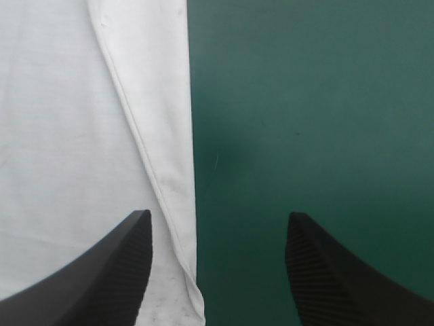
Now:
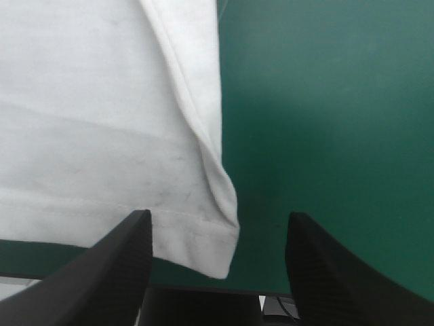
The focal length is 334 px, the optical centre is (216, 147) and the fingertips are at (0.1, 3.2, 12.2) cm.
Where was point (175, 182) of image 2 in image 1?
[169, 292]
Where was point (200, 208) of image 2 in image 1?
[183, 309]
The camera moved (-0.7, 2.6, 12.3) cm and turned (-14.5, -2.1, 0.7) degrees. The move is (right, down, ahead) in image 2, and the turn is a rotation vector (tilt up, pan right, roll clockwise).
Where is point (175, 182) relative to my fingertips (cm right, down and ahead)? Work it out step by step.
Same point in image 1: (169, 292)
Lens distortion: small, but the parallax is too slight for a reliable depth
Depth by eye ≈ 13.3 cm
Right of the camera = (x - centre x) * depth / focal length = (175 - 216) * 13.3 / 334 = -1.6 cm
Down from the camera = (y - centre y) * depth / focal length = (182 - 147) * 13.3 / 334 = 1.4 cm
From the fingertips = (right, down, depth) - fingertips = (-1.6, 1.4, 13.3) - (0.1, 3.2, 12.2) = (-1.7, -1.8, 1.1) cm
If I closed now, would that point be between the fingertips? no
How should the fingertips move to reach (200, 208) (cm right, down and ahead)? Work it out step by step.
Same point in image 1: (183, 309)
Lens distortion: small
With the camera's turn undone = (183, 309) rotated by (14.5, 2.1, -0.7) degrees = (199, 214)
Disparity in y = 214 - 208 = 6 px, too small to triangulate
Depth by eye ≈ 13.7 cm
Right of the camera = (x - centre x) * depth / focal length = (200 - 216) * 13.7 / 334 = -0.7 cm
Down from the camera = (y - centre y) * depth / focal length = (208 - 147) * 13.7 / 334 = 2.5 cm
From the fingertips = (right, down, depth) - fingertips = (-0.7, 2.5, 13.7) - (0.1, 3.2, 12.2) = (-0.8, -0.7, 1.5) cm
If I closed now, would that point be between the fingertips? no
